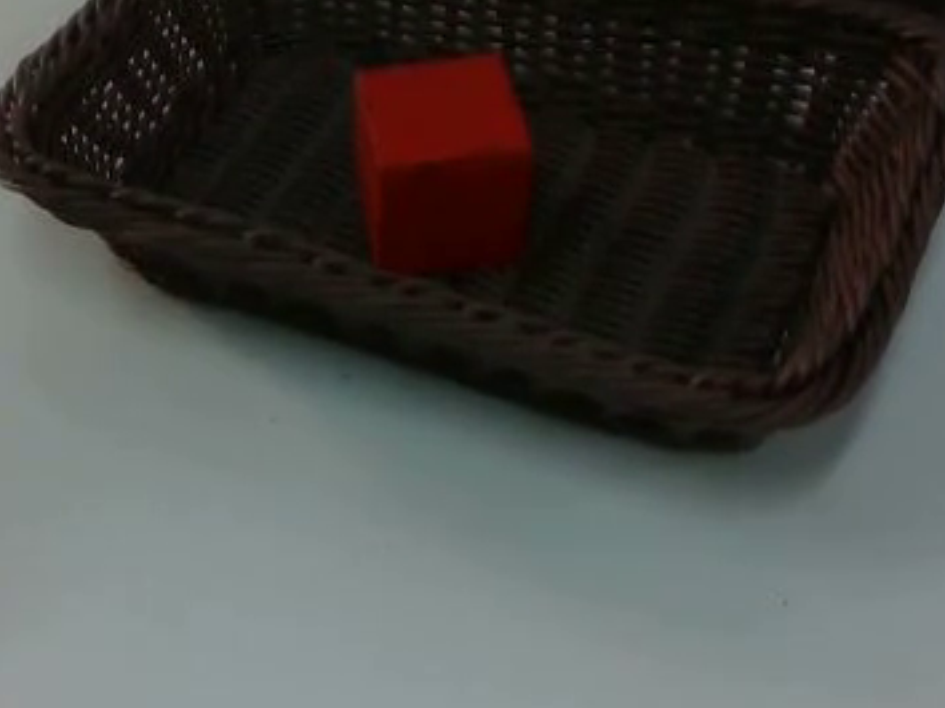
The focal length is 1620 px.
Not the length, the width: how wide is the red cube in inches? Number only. 2.2
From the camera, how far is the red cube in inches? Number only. 20.1
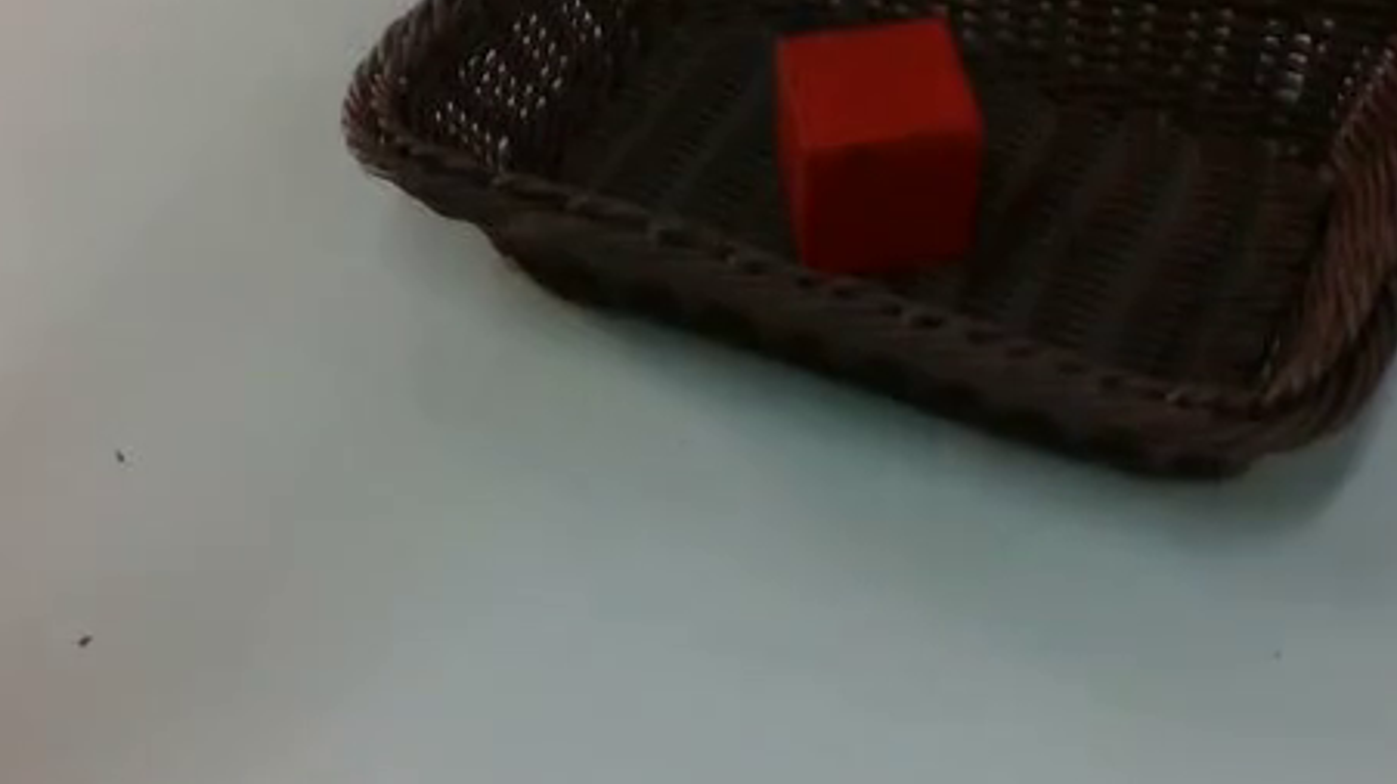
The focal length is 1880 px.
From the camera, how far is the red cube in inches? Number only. 20.1
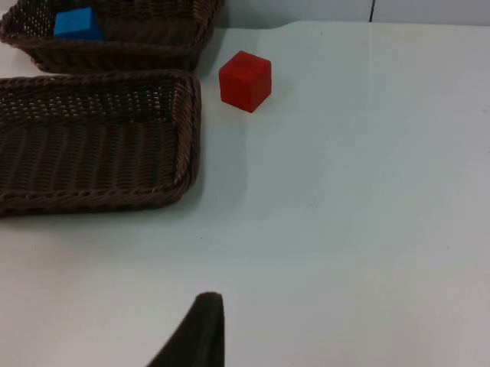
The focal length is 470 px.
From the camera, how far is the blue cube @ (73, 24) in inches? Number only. 24.5
